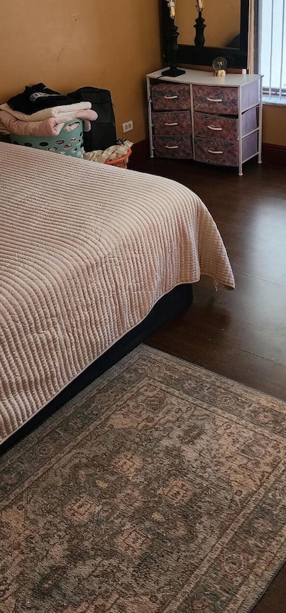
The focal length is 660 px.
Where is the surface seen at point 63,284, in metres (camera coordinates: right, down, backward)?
(-0.26, -0.07, -2.16)

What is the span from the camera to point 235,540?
190cm

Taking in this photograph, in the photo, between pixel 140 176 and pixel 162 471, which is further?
pixel 140 176

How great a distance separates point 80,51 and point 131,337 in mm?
2214

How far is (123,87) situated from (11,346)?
9.59 feet

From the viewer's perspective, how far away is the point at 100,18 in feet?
13.4

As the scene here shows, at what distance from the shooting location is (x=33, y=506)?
2047 mm

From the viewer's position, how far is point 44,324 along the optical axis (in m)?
2.11

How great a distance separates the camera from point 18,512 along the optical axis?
80.0 inches

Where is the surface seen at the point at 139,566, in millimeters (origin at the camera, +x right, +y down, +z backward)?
(-10, 702, -1847)

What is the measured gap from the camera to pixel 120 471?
2147 millimetres

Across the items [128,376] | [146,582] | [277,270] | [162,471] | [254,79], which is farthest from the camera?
[254,79]

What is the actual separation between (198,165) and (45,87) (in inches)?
47.7

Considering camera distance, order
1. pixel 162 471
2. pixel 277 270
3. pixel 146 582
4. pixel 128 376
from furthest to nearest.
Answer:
pixel 277 270 > pixel 128 376 > pixel 162 471 > pixel 146 582

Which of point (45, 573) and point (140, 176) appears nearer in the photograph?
point (45, 573)

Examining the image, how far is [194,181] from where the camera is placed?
4.18 meters

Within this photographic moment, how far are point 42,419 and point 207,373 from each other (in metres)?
0.64

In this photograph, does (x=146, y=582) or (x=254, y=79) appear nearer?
(x=146, y=582)

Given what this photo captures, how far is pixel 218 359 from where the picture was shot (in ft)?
8.58

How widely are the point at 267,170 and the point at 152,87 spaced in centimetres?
96

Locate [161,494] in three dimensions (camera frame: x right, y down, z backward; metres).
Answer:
(0.06, 0.57, -2.05)

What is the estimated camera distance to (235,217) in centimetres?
370

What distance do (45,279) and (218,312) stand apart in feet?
3.33
